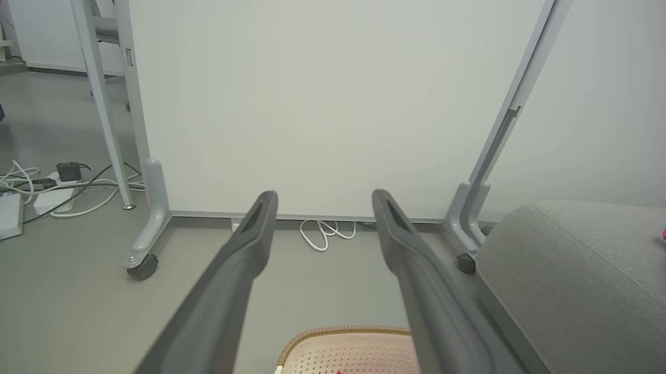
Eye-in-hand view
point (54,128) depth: 49.7 inches
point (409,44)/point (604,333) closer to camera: point (604,333)
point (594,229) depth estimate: 18.4 inches
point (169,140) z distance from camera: 25.6 inches
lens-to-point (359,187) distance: 31.6 inches
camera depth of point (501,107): 29.1 inches
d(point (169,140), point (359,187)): 21.5 inches
